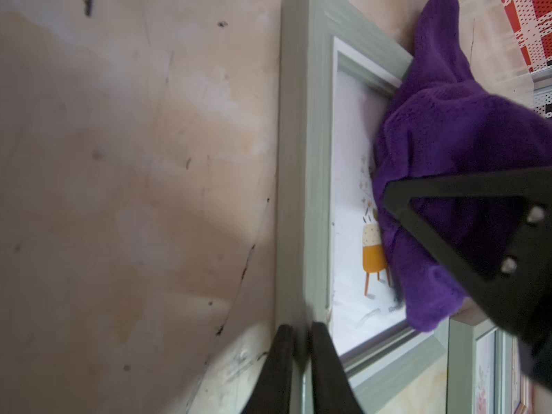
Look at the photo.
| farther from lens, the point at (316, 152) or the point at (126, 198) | the point at (316, 152) |
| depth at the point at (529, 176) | 8.0 centimetres |
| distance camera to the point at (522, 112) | 9.4 centimetres |
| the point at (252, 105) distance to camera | 10.3 centimetres |
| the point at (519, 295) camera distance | 8.1 centimetres |
